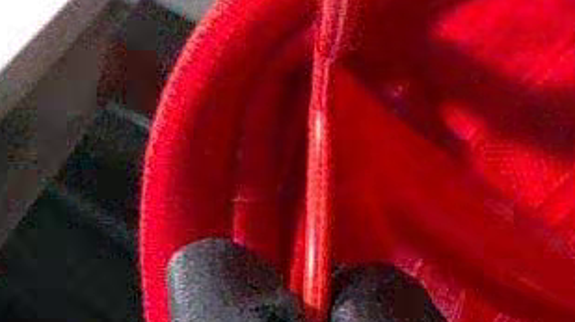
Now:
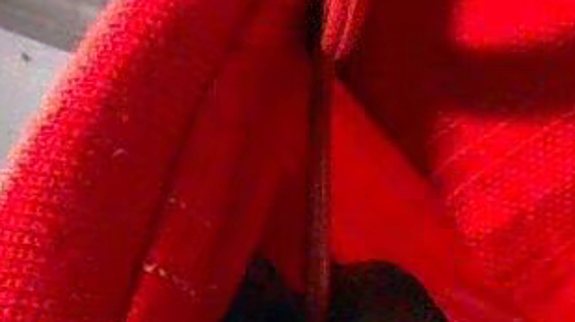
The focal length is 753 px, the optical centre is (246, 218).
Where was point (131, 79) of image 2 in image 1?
moved
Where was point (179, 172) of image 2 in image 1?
moved
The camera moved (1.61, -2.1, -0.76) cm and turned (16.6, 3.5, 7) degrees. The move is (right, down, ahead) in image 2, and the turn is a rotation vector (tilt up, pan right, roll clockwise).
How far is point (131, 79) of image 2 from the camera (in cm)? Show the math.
Same point in image 1: it moved, so can't triangulate
Depth ≈ 7.2 cm
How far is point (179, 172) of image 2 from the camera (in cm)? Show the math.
Same point in image 1: it moved, so can't triangulate
Depth ≈ 7.7 cm
